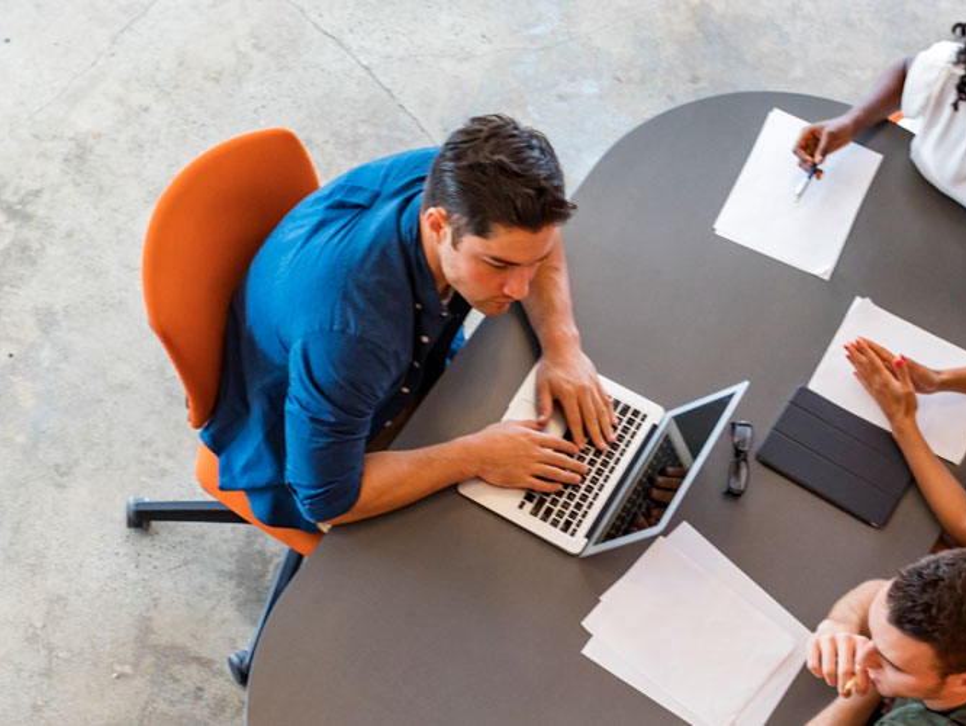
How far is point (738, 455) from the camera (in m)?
2.062
